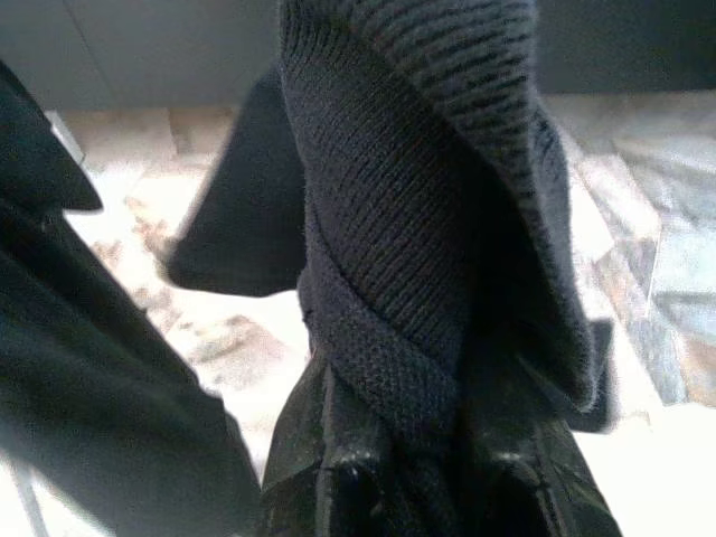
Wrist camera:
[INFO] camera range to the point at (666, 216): 40.8 inches
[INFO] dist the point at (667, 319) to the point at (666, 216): 11.2 inches
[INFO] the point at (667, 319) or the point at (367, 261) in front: the point at (367, 261)
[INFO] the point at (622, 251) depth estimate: 38.6 inches
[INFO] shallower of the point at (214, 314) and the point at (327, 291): the point at (327, 291)
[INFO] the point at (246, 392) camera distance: 32.2 inches
